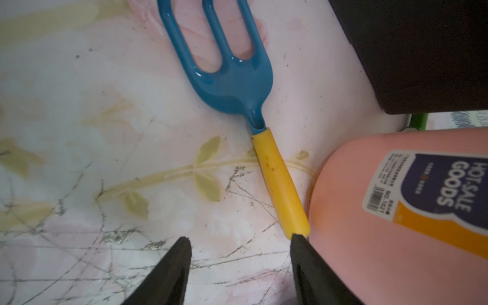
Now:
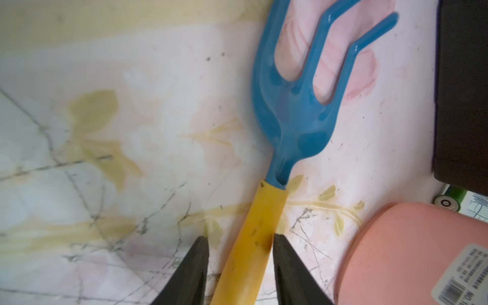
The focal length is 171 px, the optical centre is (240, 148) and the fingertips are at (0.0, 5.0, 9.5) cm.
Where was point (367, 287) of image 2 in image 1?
[322, 224]
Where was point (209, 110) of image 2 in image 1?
[93, 97]
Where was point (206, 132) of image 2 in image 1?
[97, 116]
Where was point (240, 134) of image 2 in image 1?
[133, 111]
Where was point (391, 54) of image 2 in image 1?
[274, 12]
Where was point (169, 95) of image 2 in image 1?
[48, 92]
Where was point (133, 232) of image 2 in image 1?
[51, 214]
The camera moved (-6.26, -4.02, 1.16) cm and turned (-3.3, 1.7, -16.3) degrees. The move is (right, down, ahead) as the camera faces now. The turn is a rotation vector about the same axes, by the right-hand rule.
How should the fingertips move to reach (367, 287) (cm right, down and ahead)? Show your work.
Match in image 1: (322, 224)
Lens distortion: small
Without the rotation = (322, 224) rotated by (3.3, -1.7, 16.3) degrees = (292, 230)
Parallax in x = 292 − 367 = -75 px
Pixels from centre = 292 − 240 = 52 px
Depth = (focal length × move right − pixels from centre × move ahead) ÷ parallax = (171 × (-6.26) − 52 × 1.16) ÷ (-75) = (-1070.46 − 60.32) ÷ (-75) = -1130.78 ÷ (-75) = 15.1 cm
Right of the camera ≈ 11.3 cm
Down from the camera ≈ 11.5 cm
Offset = (right, down, depth) − fingertips = (11.3, 11.5, 15.1) − (0.0, 5.0, 9.5) = (11.3, 6.5, 5.6) cm
Between the fingers? no
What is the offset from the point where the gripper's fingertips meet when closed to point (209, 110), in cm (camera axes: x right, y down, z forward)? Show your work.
Match in image 1: (93, 97)
Lens distortion: small
Without the rotation = (93, 97) rotated by (3.3, -1.7, 16.3) degrees = (103, 42)
Parallax in x = 103 − 209 = -106 px
Pixels from centre = 103 − 240 = -137 px
Depth = (focal length × move right − pixels from centre × move ahead) ÷ parallax = (171 × (-6.26) − (-137) × 1.16) ÷ (-106) = (-1070.46 − (-158.92)) ÷ (-106) = -911.54 ÷ (-106) = 8.6 cm
Right of the camera = (x − centre x) × depth ÷ focal length = (209 − 240) × 8.6 ÷ 171 = -1.6 cm
Down from the camera = (y − centre y) × depth ÷ focal length = (110 − 148) × 8.6 ÷ 171 = -1.9 cm
Offset = (right, down, depth) − fingertips = (-1.6, -1.9, 8.6) − (0.0, 5.0, 9.5) = (-1.6, -6.9, -0.9) cm
Between the fingers? no
